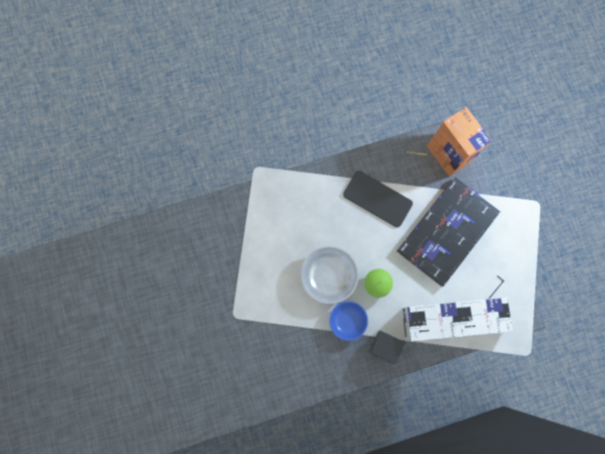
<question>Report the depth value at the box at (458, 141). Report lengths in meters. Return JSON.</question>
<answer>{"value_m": 1.32}</answer>
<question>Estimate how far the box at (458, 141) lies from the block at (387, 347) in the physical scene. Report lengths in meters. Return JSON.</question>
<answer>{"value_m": 0.47}</answer>
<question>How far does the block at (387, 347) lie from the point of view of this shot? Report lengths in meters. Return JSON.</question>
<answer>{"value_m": 1.37}</answer>
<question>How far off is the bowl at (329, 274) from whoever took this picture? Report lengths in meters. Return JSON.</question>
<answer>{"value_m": 1.43}</answer>
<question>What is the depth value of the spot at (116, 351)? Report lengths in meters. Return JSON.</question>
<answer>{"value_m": 1.41}</answer>
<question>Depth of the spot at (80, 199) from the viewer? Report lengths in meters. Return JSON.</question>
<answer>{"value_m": 2.09}</answer>
